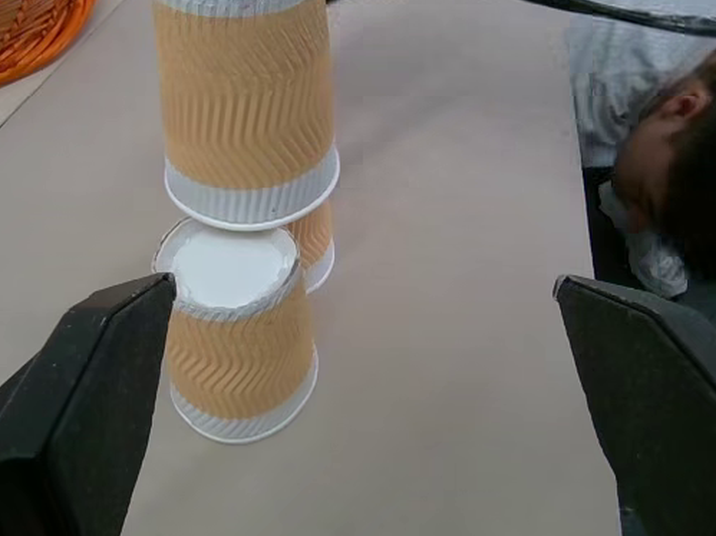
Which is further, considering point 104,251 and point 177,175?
point 104,251

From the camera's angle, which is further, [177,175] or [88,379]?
[177,175]

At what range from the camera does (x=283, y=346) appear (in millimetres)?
209

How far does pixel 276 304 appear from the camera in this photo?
0.192 m

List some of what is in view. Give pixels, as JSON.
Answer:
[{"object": "person", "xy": [689, 156]}]

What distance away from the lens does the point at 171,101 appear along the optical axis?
174 millimetres

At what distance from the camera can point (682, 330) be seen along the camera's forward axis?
0.075 m

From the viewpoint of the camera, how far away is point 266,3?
15.4 cm

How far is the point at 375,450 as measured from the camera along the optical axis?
0.240 m

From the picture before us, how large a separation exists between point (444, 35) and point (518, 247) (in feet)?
0.773

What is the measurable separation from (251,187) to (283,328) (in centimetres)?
5.2

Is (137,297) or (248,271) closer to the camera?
(137,297)

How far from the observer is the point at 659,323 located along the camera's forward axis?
0.077 m

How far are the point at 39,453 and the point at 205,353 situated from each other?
0.141 metres

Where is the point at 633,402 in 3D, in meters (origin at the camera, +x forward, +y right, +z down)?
(0.082, 0.038, 0.019)

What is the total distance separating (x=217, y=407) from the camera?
21.7cm

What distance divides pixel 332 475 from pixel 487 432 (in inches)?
2.75

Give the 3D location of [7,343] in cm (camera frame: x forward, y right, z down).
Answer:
(25.9, -16.8, 3.6)
